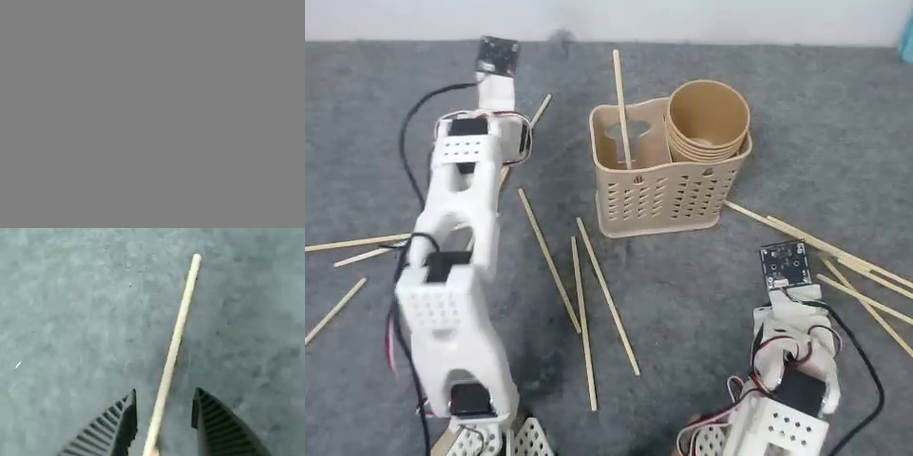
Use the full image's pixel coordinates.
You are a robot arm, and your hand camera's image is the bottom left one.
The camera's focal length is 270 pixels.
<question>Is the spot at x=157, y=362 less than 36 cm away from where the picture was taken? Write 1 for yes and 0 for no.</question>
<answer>1</answer>
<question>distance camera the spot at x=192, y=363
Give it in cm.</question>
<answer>17.7 cm.</answer>
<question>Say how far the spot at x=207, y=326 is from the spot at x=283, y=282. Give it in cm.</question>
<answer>5.7 cm.</answer>
